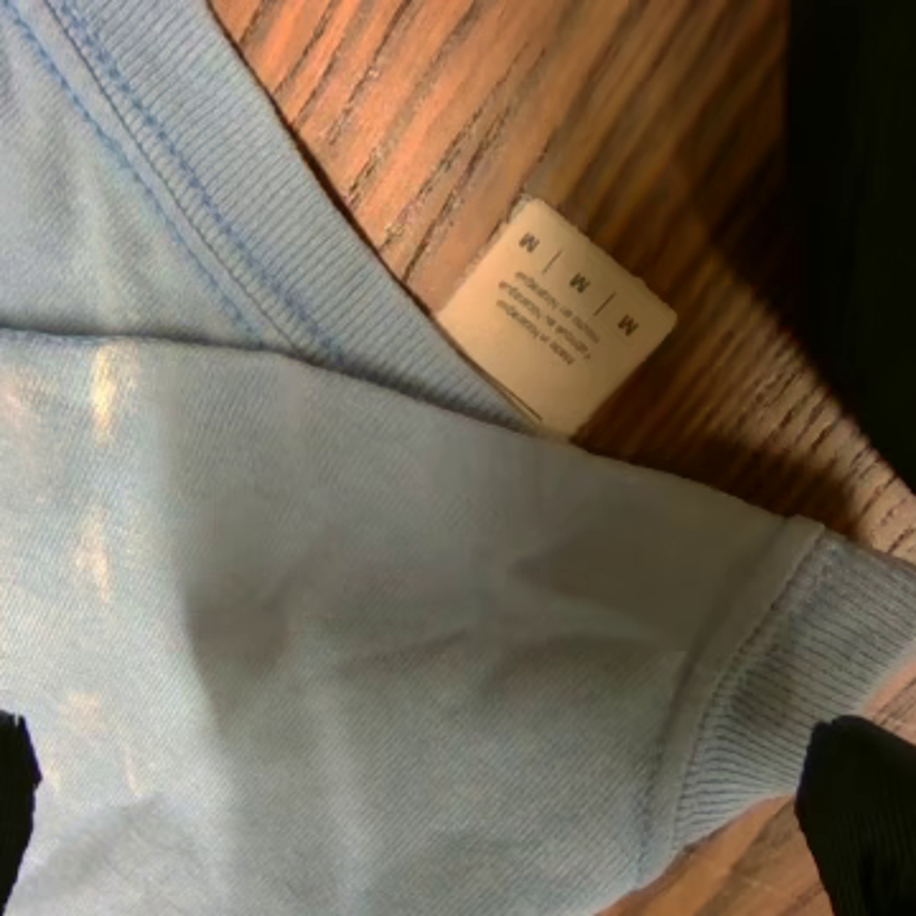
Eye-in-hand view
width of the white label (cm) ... 2.6
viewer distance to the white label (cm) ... 11.4
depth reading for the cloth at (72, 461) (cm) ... 13.3
